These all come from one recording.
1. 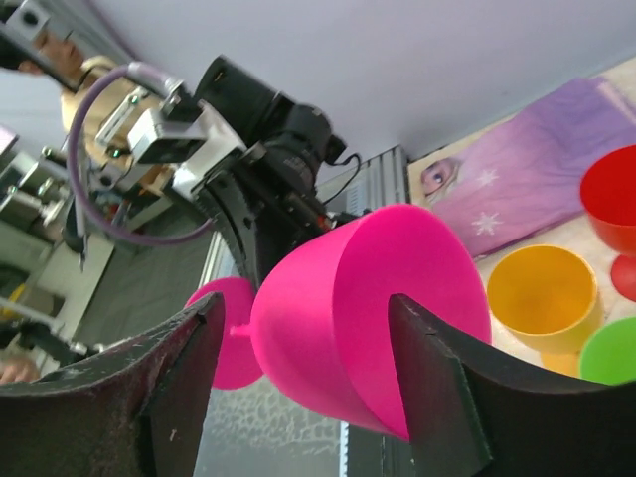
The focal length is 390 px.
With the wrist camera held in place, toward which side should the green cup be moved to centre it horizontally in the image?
left
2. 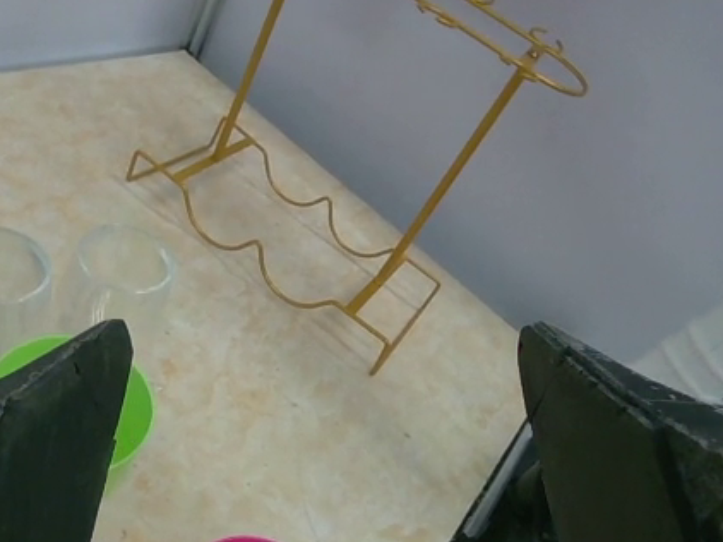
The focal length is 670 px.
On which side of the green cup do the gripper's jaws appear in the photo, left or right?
right
